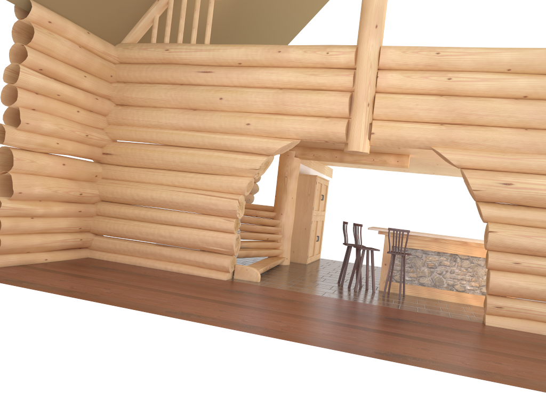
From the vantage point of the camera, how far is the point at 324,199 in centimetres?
1428

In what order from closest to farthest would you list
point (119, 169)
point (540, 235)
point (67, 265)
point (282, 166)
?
point (540, 235) → point (67, 265) → point (119, 169) → point (282, 166)

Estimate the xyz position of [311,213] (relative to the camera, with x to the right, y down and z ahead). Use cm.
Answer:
(102, 24, 1269)

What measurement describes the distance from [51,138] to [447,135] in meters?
6.87

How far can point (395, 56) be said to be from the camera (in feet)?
26.7

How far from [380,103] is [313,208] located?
196 inches

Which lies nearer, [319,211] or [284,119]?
[284,119]

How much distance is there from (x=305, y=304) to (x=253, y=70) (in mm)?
4444

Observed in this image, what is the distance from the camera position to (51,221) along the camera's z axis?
8654 mm

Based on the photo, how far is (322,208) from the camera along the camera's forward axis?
46.3ft

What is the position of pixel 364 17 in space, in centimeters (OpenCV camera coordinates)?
(159, -325, 822)

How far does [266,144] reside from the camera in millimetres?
8726

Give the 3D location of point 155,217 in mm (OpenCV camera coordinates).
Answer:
(-2312, 248, 9340)

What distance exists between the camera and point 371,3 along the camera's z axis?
8157mm

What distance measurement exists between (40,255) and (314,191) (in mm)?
6882

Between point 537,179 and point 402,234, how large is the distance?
2.44 m

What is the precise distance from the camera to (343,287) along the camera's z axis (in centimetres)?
951

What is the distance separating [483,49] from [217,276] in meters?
6.07

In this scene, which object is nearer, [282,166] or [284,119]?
[284,119]

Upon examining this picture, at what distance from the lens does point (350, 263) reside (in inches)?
555

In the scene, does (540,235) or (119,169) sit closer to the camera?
(540,235)

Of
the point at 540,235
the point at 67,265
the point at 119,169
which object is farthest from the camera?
the point at 119,169

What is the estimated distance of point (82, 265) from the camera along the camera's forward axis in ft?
28.6
